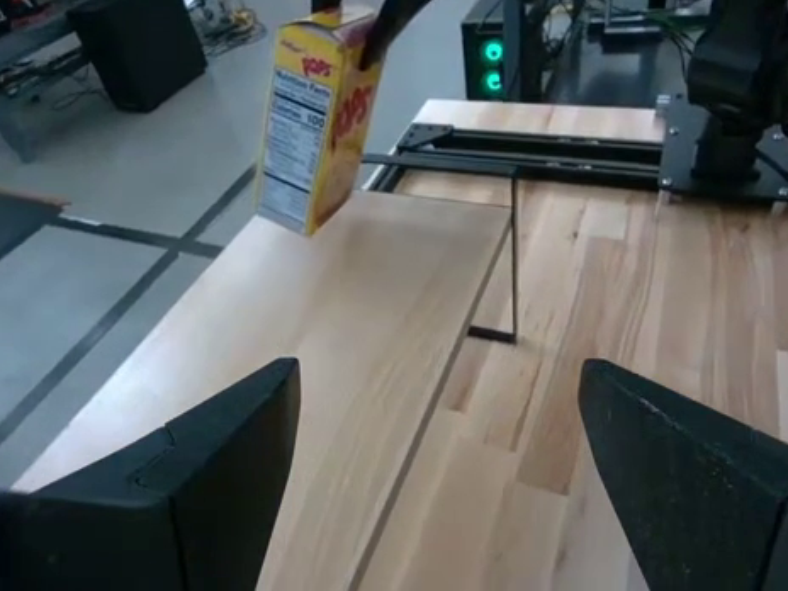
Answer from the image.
If I'm the end effector, what's the offset to the yellow box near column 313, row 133 from my fingertips?

6.0 cm left; 3.2 cm up; 23.4 cm forward

left or right of the gripper, the board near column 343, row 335?

Left

How far should the end effector advance along its axis to be level with the board?

About 20.6 cm

